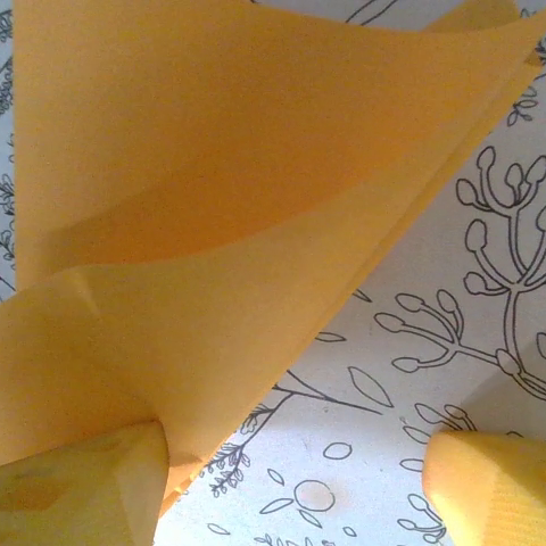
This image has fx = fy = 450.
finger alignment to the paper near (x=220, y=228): left 2 cm and up 4 cm
